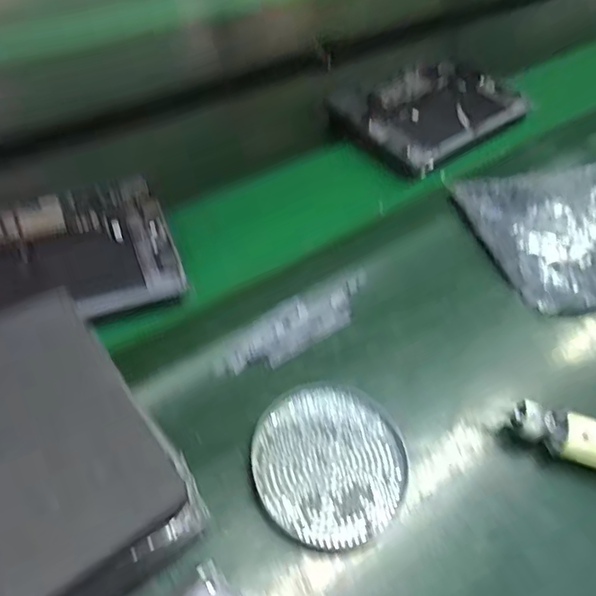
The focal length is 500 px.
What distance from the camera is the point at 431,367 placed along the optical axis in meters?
0.445

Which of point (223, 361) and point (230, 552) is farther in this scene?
point (223, 361)

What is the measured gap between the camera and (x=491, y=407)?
42.4 centimetres

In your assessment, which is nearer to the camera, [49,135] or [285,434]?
[285,434]

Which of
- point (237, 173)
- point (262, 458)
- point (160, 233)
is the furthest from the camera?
point (237, 173)

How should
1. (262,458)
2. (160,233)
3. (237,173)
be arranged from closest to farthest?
(262,458)
(160,233)
(237,173)

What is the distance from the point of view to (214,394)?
0.406 m

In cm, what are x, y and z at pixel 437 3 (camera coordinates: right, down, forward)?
(37.8, -79.7, 136.6)

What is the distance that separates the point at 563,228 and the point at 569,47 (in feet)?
3.415

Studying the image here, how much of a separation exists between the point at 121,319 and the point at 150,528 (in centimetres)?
19.4

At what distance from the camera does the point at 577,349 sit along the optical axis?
1.537 feet

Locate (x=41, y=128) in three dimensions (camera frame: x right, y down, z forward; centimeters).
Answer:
(-56.5, -37.4, 111.1)

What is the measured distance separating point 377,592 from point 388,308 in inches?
9.19

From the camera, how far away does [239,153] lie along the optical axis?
1093mm

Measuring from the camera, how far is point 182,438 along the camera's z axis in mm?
379

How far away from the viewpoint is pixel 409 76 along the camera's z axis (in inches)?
27.24

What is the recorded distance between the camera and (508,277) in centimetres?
50.8

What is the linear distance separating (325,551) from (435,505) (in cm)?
9.0

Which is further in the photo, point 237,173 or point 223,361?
point 237,173

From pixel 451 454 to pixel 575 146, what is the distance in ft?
1.427

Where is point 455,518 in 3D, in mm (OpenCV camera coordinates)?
(115, 161, 368)

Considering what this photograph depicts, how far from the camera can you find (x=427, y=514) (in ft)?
1.203

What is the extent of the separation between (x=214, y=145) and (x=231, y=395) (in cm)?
82.1
